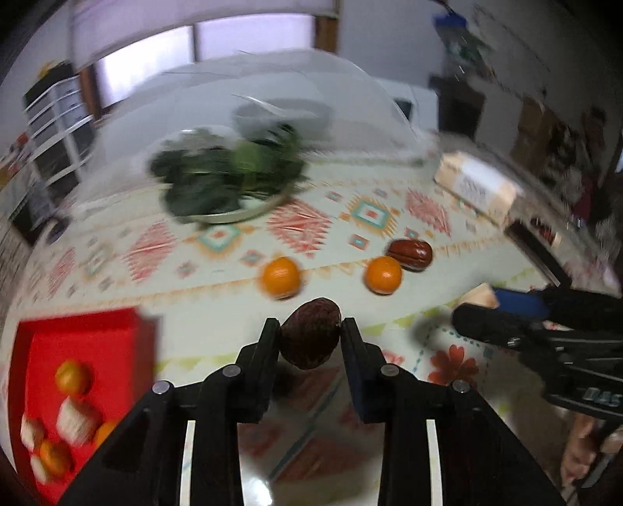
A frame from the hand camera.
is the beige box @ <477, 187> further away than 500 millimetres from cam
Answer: Nope.
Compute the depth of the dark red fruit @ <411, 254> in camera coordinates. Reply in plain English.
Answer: Somewhere near 216 millimetres.
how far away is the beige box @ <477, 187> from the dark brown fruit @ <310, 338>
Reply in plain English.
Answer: 352 millimetres
